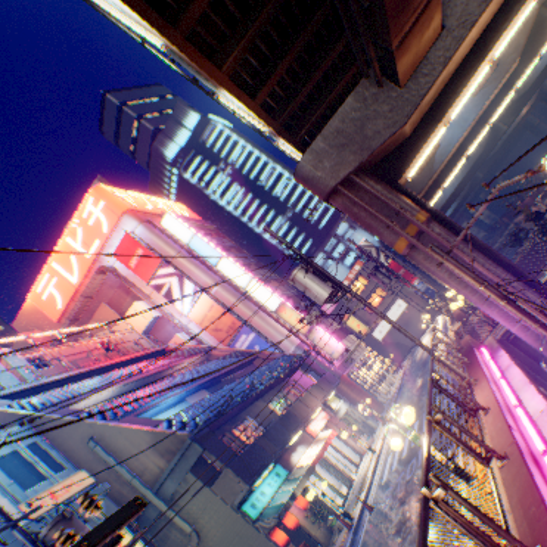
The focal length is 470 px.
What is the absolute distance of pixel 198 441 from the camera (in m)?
18.9

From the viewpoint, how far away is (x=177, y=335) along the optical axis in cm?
4047

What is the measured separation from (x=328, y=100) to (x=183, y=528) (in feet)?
55.0

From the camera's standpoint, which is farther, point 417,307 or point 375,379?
point 417,307

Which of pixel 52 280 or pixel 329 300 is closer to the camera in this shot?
pixel 329 300

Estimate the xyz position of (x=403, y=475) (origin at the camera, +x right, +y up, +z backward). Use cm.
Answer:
(503, -780, -1729)

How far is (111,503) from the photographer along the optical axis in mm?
17939

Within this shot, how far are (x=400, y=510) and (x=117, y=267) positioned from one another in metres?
36.8

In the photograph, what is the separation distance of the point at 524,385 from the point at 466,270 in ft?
10.9

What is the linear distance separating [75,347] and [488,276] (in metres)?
27.9

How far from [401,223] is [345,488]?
1873 centimetres

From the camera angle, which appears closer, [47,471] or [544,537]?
[544,537]

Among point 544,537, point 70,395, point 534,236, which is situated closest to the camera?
point 544,537

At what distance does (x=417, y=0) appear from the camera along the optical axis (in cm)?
1162

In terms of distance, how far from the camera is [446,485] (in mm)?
4462

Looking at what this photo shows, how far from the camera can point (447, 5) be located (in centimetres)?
1427

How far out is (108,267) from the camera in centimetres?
4317

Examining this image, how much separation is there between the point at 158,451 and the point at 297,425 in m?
7.90

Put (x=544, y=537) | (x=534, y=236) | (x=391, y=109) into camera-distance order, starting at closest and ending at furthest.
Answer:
(x=544, y=537), (x=391, y=109), (x=534, y=236)

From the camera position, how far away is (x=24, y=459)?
17.8 m

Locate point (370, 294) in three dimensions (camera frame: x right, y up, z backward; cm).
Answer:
(1341, -291, -6259)

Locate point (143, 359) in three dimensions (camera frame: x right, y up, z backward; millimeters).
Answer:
(-9368, -6462, -36379)

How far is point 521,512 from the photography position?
508 centimetres
